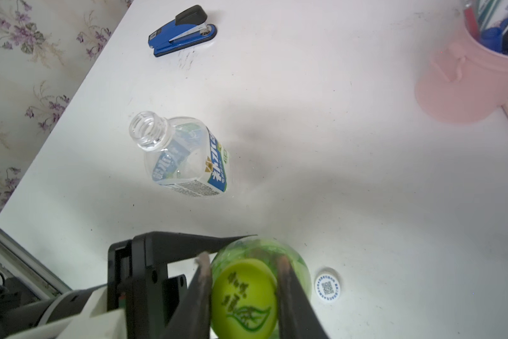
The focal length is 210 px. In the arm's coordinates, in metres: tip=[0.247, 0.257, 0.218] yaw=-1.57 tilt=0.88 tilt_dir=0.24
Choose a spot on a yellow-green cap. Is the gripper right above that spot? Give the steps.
Yellow-green cap: at (244, 299)
Going straight down, the gripper lands at: (244, 270)
Error right in the image ≈ 0.004 m
Error up in the image ≈ -0.008 m
Image right, in the arm's axes = (cos(yaw), sin(yaw)) = (cos(-1.57), sin(-1.57)) = (0.001, -1.000)
Image up, in the arm's axes = (-sin(yaw), cos(yaw)) = (1.000, 0.001)
Move = error right · image right + error up · image up = 0.004 · (0.001, -1.000) + (-0.008) · (1.000, 0.001) = (-0.008, -0.004) m
New position = tip + move = (0.247, 0.257) + (-0.008, -0.004) = (0.239, 0.253) m
Distance to move = √((-0.008)² + (-0.004)²) = 0.009 m
Lined up (within 0.02 m)? 0.009 < 0.02, so yes
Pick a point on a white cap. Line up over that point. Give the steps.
White cap: at (327, 288)
Going straight down, the gripper lands at: (244, 270)
Error right in the image ≈ 0.046 m
Error up in the image ≈ -0.038 m
Image right, in the arm's axes = (cos(yaw), sin(yaw)) = (cos(-1.57), sin(-1.57)) = (0.001, -1.000)
Image up, in the arm's axes = (-sin(yaw), cos(yaw)) = (1.000, 0.001)
Move = error right · image right + error up · image up = 0.046 · (0.001, -1.000) + (-0.038) · (1.000, 0.001) = (-0.038, -0.046) m
New position = tip + move = (0.247, 0.257) + (-0.038, -0.046) = (0.209, 0.211) m
Distance to move = √((-0.038)² + (-0.046)²) = 0.060 m
Lined up before moving (within 0.02 m)? 0.060 ≥ 0.02, so no
